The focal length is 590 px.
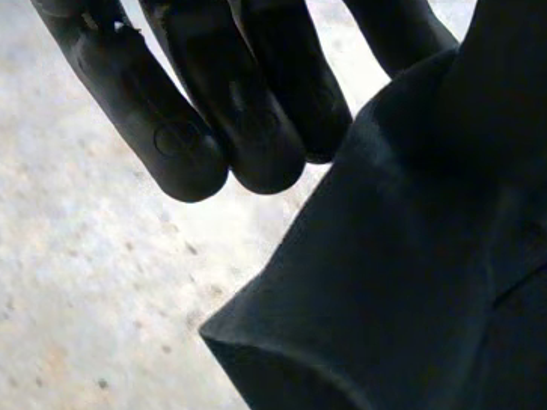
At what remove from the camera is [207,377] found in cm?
53.6

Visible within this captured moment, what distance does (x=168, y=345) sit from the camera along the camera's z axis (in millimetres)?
565

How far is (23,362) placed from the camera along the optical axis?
58.0cm

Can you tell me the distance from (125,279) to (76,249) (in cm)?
8.0

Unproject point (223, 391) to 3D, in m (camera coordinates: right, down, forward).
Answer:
(-0.043, 0.163, 0.524)

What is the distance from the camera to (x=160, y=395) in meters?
0.534

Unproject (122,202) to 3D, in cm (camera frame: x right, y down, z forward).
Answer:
(-17.1, -0.3, 69.7)

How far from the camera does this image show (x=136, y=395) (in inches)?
21.18

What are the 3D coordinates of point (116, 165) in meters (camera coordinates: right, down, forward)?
(-0.188, -0.049, 0.739)

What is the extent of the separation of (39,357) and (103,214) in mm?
176

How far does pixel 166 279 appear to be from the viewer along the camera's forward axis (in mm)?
616

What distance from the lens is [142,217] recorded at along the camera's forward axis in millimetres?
678

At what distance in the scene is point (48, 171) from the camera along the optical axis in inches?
29.48

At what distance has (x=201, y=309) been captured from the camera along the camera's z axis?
58.3cm

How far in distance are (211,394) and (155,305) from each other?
0.116 metres
